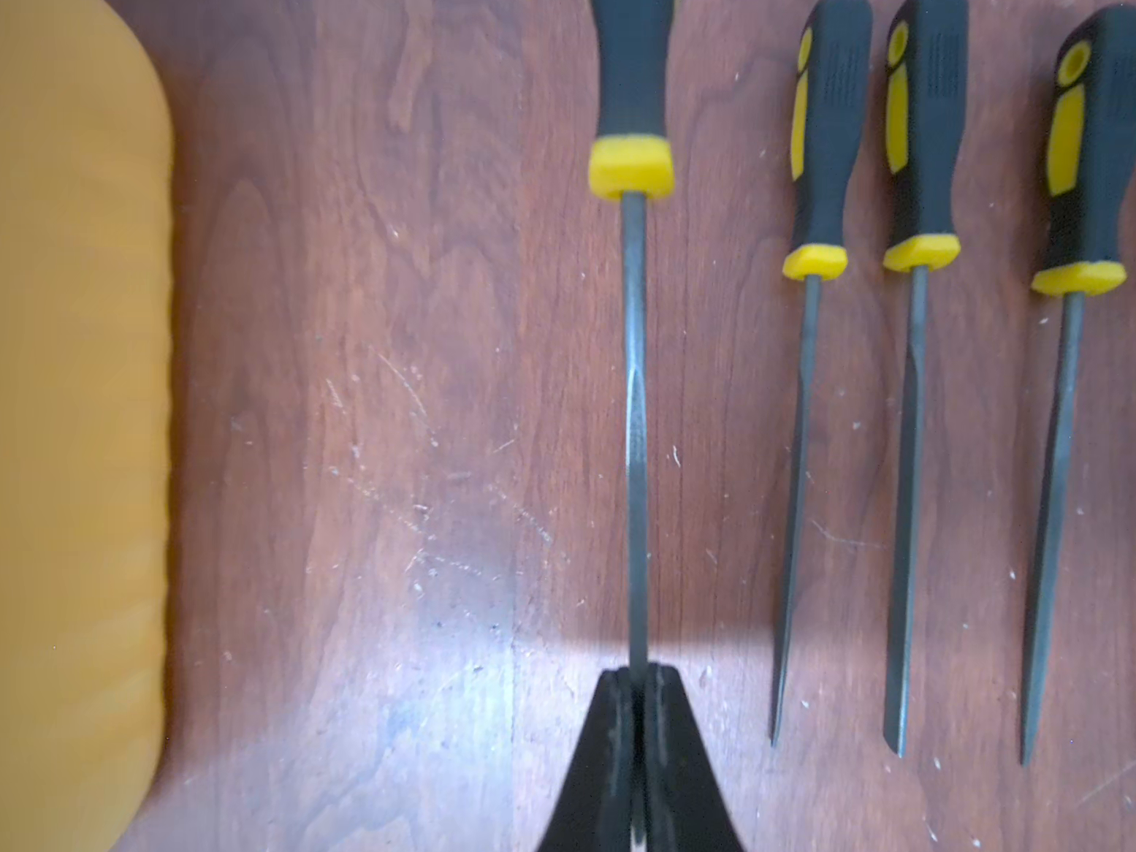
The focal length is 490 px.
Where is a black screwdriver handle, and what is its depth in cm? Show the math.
Pixel: (833, 61)
Opposite edges: (791, 132), (860, 138)
Span in the image = sqrt((860 - 791)^2 + (138 - 132)^2) = 69 px
Physical span: about 1.7 cm
Distance = focal length * physical span / span in the image = 490 * 1.7 / 69 = 12.1 cm
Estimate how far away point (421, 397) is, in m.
0.135
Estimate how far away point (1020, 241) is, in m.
0.133
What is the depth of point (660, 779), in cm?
6.7
